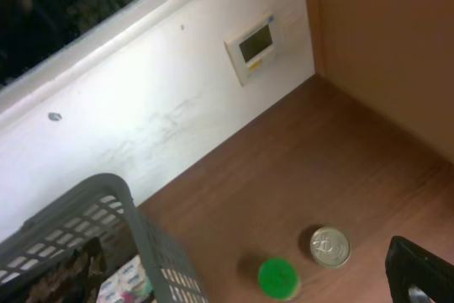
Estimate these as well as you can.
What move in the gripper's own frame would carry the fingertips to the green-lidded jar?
right by 5.3 cm, then down by 32.4 cm, then forward by 26.8 cm
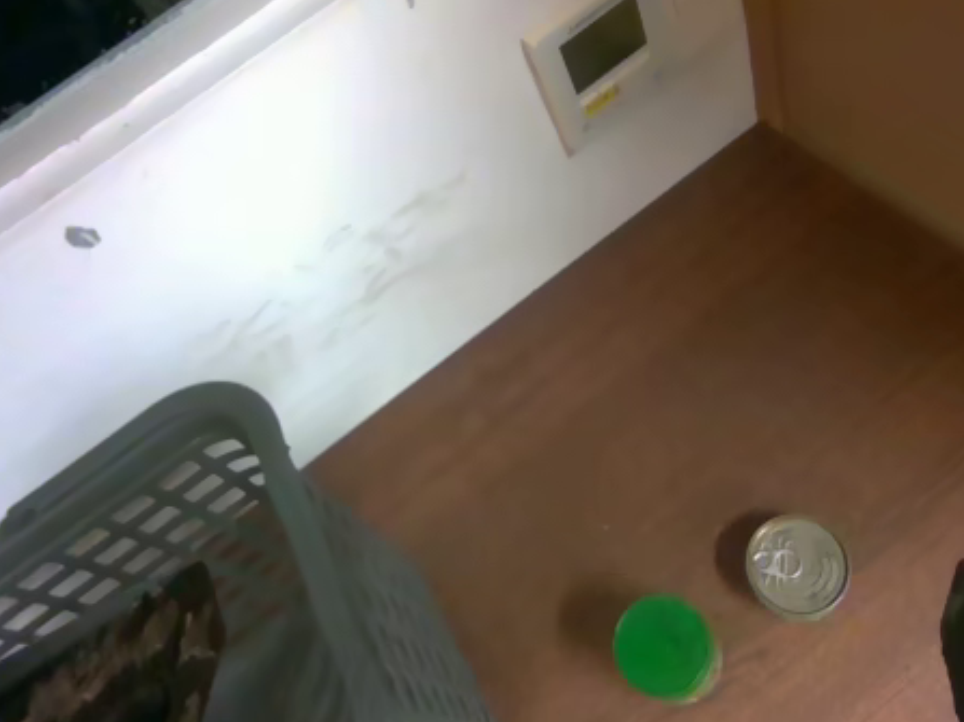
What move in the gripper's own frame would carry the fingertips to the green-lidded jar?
right by 5.3 cm, then down by 31.8 cm, then forward by 26.9 cm
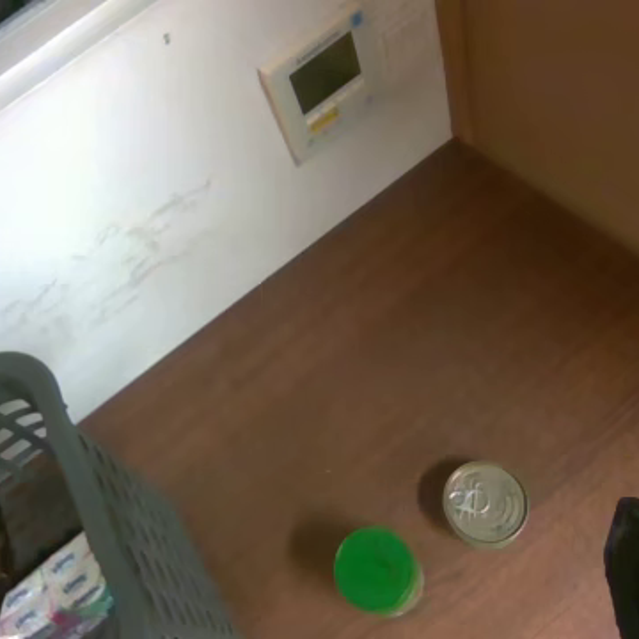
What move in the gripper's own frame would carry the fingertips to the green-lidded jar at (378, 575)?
right by 5.3 cm, then down by 31.7 cm, then forward by 26.9 cm
